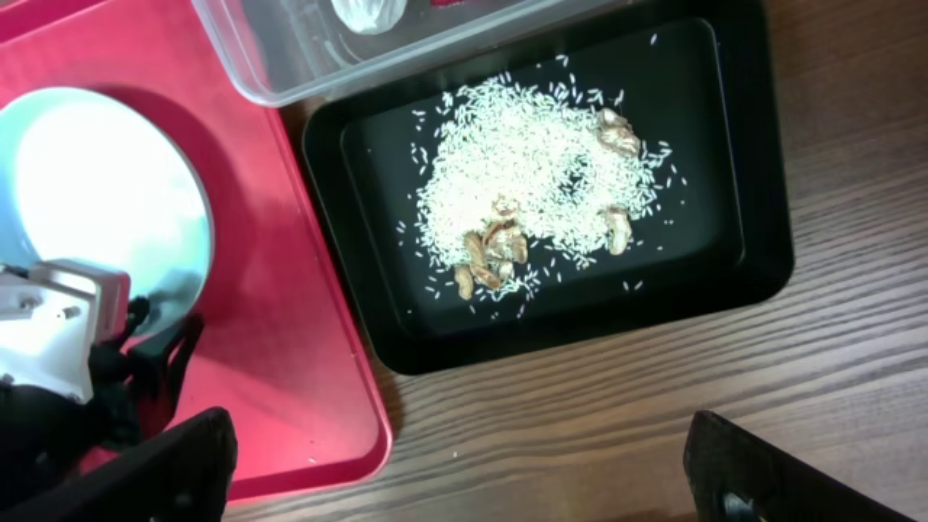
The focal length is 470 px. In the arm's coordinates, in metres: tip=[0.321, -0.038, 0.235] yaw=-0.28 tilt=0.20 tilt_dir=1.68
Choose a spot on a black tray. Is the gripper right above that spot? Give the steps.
Black tray: at (693, 79)
Spot straight below the gripper: (487, 226)
Gap right in the picture: about 0.126 m
Gap up in the picture: about 0.096 m
Picture right, in the arm's axes = (cos(yaw), sin(yaw)) = (cos(-0.28), sin(-0.28)) = (0.961, -0.276)
Picture up, in the arm's axes = (-sin(yaw), cos(yaw)) = (0.276, 0.961)
Move = gap right * picture right + gap up * picture up = 0.126 * (0.961, -0.276) + 0.096 * (0.276, 0.961) = (0.148, 0.057) m
Goal = tip + move = (0.321, -0.038) + (0.148, 0.057) = (0.469, 0.019) m
Distance to move = sqrt(0.148^2 + 0.057^2) = 0.159 m
Lined up (within 0.02 m)? 0.159 >= 0.02, so no
